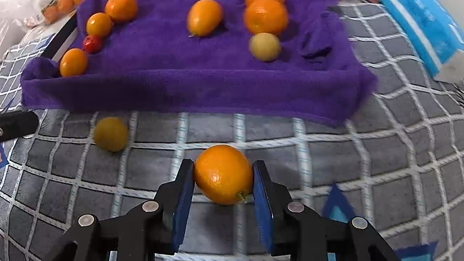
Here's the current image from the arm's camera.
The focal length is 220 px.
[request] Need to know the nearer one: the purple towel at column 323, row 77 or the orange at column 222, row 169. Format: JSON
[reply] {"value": "orange"}
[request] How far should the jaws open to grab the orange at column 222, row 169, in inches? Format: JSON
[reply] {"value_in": 1.1}
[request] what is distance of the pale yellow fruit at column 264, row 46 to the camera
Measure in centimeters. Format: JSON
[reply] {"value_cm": 16.4}
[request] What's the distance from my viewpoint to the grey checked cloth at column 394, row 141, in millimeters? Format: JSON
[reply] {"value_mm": 122}
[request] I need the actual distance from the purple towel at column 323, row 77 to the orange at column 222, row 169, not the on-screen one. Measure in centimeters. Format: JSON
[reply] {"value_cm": 8.5}
